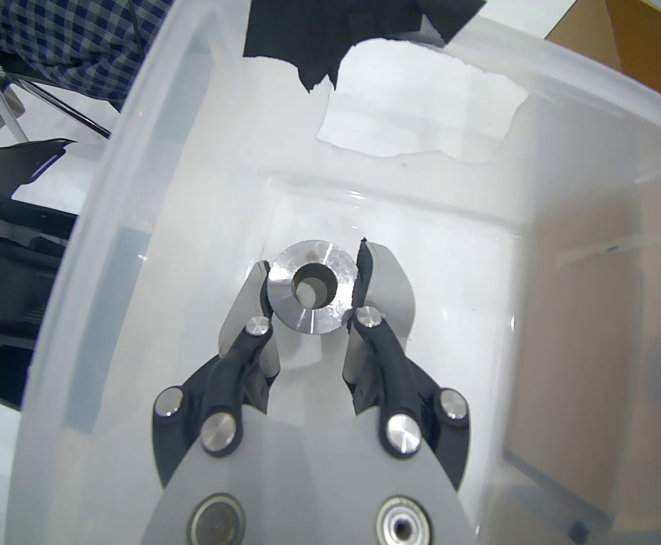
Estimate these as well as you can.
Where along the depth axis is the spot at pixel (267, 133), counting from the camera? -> Along the camera's viewing axis, the spot at pixel (267, 133) is 12.7cm out.
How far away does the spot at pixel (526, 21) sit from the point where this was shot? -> The spot at pixel (526, 21) sits 19.5cm from the camera.
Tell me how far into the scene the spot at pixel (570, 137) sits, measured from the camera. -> The camera sees the spot at pixel (570, 137) at a depth of 8.6cm.
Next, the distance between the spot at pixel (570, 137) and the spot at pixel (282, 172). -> A straight line from the spot at pixel (570, 137) to the spot at pixel (282, 172) would be 14.1cm long.
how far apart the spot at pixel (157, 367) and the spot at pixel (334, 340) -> The straight-line distance between the spot at pixel (157, 367) and the spot at pixel (334, 340) is 10.2cm.
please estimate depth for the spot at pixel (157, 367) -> From the viewpoint of this photo, the spot at pixel (157, 367) is 13.8cm away.
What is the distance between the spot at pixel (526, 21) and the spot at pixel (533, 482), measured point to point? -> The spot at pixel (526, 21) and the spot at pixel (533, 482) sit about 35.5cm from each other.
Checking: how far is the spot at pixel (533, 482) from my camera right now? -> The camera sees the spot at pixel (533, 482) at a depth of 11.0cm.
